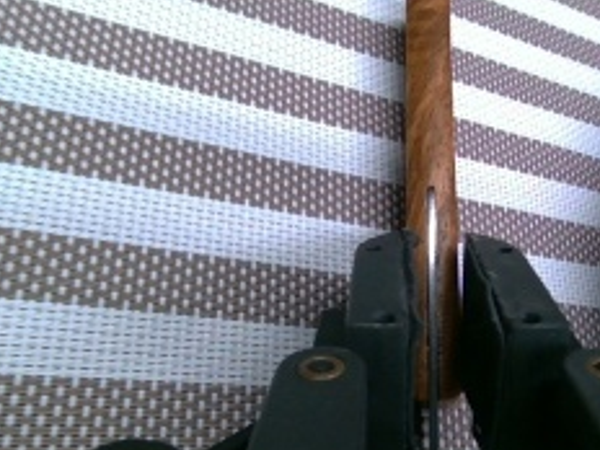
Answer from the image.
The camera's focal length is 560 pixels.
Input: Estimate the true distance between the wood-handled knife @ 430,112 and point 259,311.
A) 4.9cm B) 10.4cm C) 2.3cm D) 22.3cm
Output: A)
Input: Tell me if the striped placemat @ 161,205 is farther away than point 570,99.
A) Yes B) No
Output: B)
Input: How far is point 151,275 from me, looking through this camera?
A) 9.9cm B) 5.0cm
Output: A)
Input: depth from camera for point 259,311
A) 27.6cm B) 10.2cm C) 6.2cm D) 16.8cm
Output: B)
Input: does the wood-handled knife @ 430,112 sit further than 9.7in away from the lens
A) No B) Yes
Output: A)
